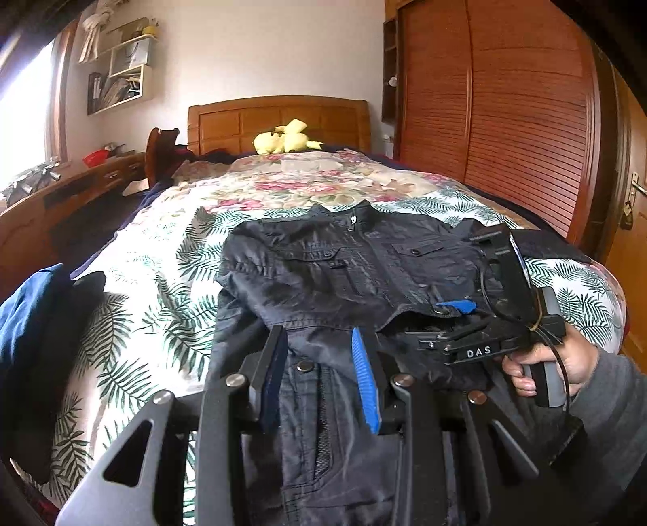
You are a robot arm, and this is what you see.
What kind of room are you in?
I am in a bedroom.
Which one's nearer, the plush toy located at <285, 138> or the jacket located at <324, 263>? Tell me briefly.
The jacket, I think.
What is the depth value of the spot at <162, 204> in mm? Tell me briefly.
It's about 853 millimetres away.
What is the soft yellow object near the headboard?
It is a plush toy.
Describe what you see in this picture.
A black jacket is spread out on a bed with a leaf-patterned cover in a bedroom, with black gripper jaws in front of it, a hand holding a gripper device on the right, and a yellow plush toy near the wooden headboard.
